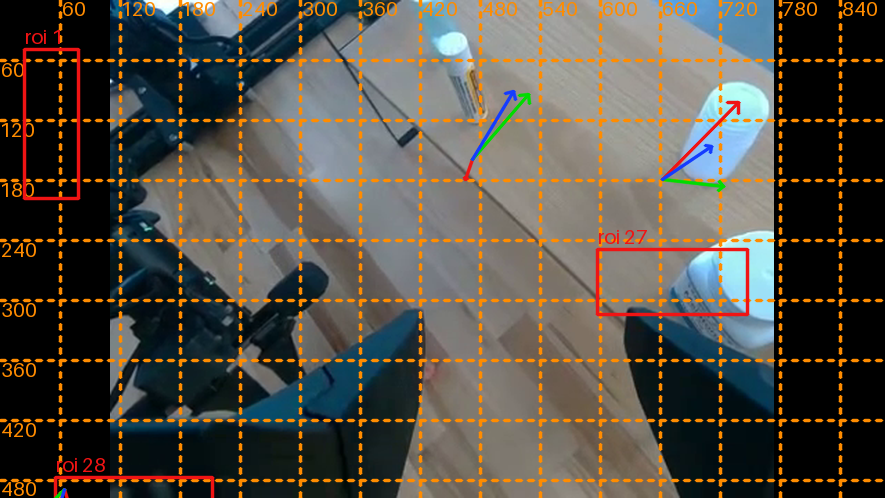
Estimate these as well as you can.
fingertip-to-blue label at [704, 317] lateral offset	0.094 metres to the right
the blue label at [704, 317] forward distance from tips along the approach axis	0.099 metres
